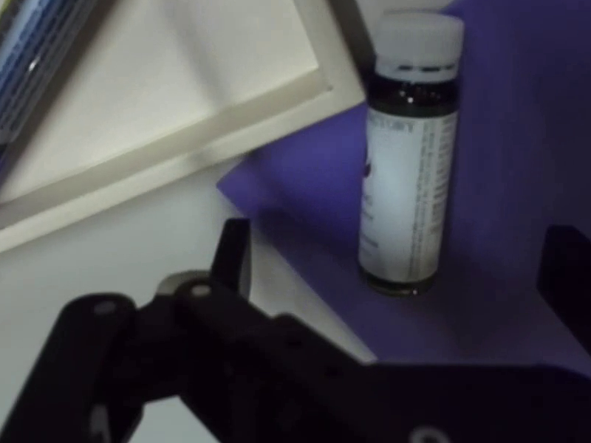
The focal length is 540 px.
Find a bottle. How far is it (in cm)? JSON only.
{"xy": [408, 193], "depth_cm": 14.6}
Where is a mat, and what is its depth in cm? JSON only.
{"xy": [561, 59], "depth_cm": 15.2}
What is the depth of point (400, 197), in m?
0.147
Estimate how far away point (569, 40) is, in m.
0.150
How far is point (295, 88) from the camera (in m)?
0.150
